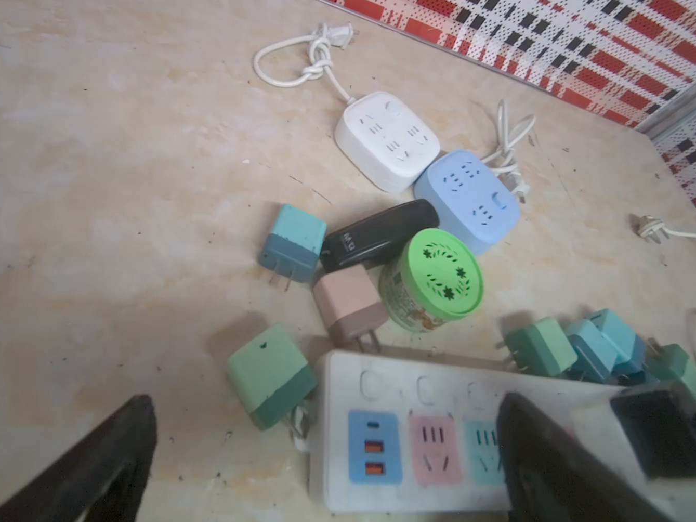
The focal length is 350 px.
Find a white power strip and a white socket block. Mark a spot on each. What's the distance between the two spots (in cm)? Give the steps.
White power strip: at (403, 446), depth ≈ 21.4 cm
White socket block: at (386, 138), depth ≈ 35.9 cm
Difference in the image plane ≈ 20.5 cm
Depth difference = 35.9 − 21.4 = 14.5 cm
Straight-line distance = √(difference in the image plane² + depth difference²) = √(20.5² + 14.5²) = 25.1 cm
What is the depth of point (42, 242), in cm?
22.6
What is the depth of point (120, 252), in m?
0.240
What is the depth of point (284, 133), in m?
0.352
